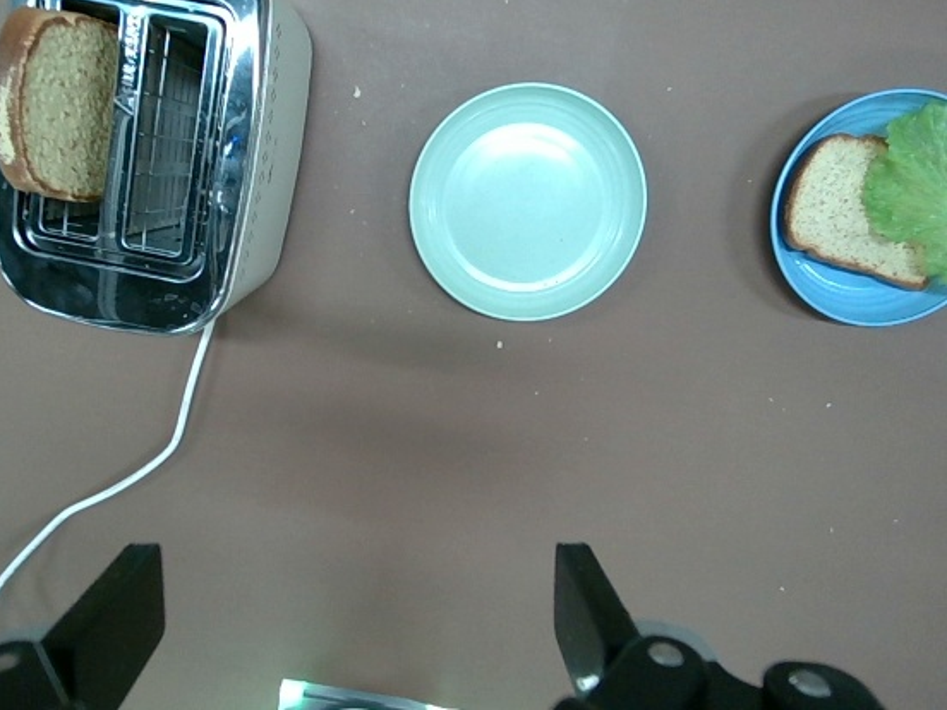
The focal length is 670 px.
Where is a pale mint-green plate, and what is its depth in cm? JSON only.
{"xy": [529, 179], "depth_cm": 57.4}
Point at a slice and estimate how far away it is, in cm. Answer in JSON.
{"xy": [52, 71], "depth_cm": 36.4}
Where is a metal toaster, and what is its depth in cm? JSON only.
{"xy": [182, 239], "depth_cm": 41.5}
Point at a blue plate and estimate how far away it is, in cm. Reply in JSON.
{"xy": [846, 297], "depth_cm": 58.1}
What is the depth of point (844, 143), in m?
0.548
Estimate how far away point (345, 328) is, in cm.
61.1
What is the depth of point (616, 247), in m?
0.574
